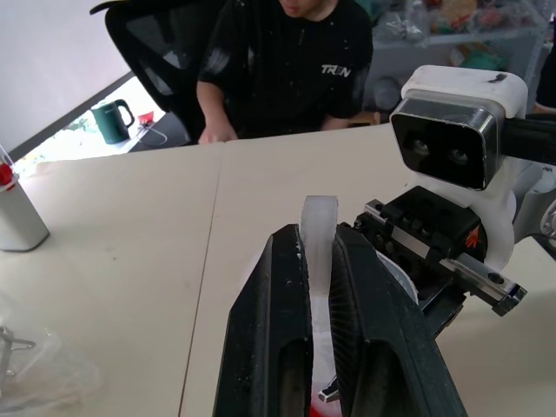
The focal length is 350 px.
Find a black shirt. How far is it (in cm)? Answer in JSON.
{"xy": [287, 71], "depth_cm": 87.6}
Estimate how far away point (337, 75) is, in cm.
88.5
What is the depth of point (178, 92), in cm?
101.3
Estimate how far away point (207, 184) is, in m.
0.549
